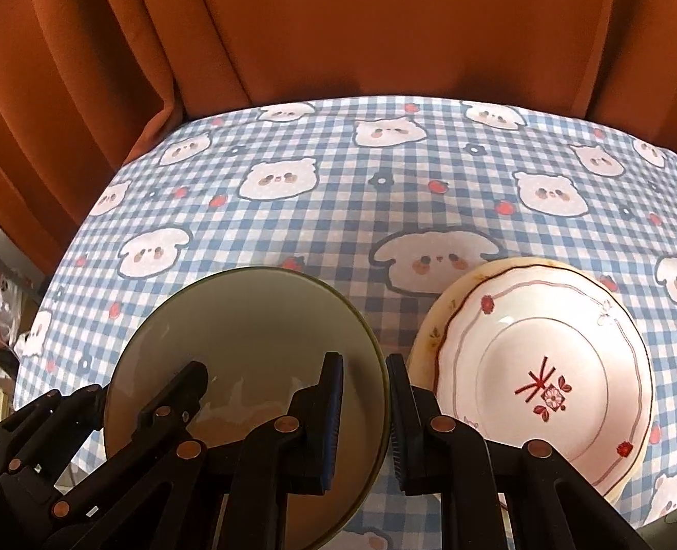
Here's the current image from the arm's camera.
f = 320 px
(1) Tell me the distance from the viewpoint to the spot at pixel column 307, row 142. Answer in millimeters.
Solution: 406 mm, roughly.
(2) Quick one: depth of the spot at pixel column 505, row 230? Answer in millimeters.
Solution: The camera is 284 mm from the spot at pixel column 505, row 230.
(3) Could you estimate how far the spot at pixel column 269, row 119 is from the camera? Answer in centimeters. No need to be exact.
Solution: Roughly 45 cm from the viewpoint.
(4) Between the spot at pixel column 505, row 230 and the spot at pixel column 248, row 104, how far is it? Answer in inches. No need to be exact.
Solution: About 18 in apart.
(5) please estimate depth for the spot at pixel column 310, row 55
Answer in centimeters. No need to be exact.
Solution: The spot at pixel column 310, row 55 sits about 40 cm away.
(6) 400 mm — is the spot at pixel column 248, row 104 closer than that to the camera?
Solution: no
